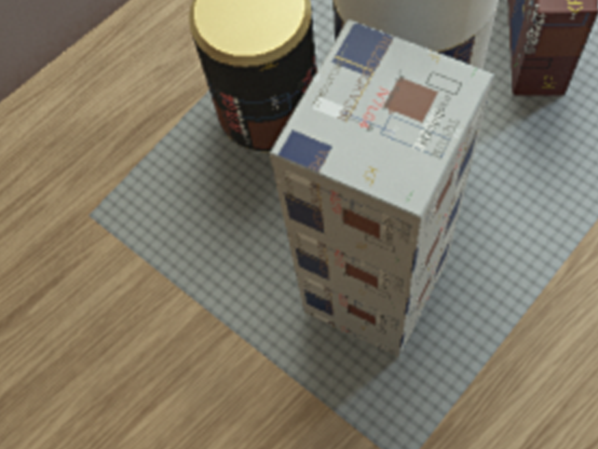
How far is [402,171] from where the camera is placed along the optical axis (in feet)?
1.101

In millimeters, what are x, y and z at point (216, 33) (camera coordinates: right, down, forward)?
(-48, -112, 496)

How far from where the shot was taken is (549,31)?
52.4 cm

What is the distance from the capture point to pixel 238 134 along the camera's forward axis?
571 millimetres

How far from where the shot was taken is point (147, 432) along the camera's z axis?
1.678 feet

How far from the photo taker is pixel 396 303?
43.0 centimetres

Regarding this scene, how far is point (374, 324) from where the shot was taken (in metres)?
0.483

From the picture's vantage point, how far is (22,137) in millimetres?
608

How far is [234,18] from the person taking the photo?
500mm

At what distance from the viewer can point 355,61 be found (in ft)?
1.177
